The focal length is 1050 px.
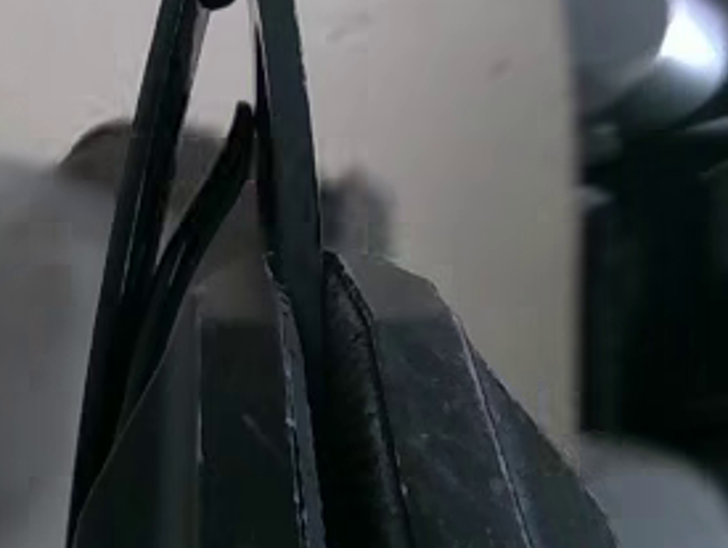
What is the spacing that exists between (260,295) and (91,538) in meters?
0.023

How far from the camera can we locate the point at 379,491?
0.219 feet

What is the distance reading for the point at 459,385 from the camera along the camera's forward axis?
2.90 inches

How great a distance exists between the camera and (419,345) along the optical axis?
0.076 meters

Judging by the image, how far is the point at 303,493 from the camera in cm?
6.5

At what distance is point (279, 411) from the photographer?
0.069 m

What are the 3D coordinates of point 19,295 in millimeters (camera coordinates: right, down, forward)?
(-55, 4, 162)

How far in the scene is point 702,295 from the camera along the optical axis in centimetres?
40.7

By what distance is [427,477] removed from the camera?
0.219 feet

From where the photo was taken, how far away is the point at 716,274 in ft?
1.329

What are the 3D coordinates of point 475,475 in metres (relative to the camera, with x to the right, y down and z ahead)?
(0.007, 0.012, 0.068)

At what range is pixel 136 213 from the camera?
0.367ft

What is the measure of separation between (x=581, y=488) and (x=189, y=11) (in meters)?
0.070

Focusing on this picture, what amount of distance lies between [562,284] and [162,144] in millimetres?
140

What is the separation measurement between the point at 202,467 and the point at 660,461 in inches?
13.80

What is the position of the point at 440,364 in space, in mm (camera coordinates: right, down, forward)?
(5, 6, 75)

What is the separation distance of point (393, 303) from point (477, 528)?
0.020 metres
